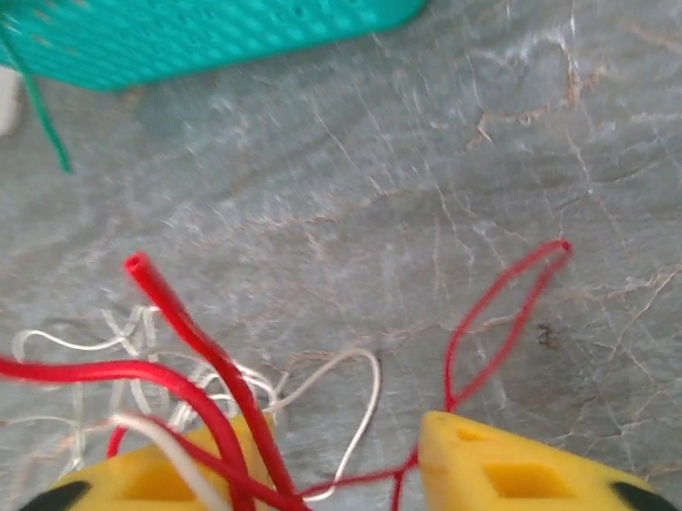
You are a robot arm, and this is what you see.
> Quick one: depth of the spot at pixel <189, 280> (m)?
~0.207 meters.
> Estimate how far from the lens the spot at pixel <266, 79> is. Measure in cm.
~21.2 centimeters.
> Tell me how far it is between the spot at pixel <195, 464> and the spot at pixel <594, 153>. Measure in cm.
~14.3 centimeters.
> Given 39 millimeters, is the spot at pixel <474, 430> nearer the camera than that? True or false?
False.
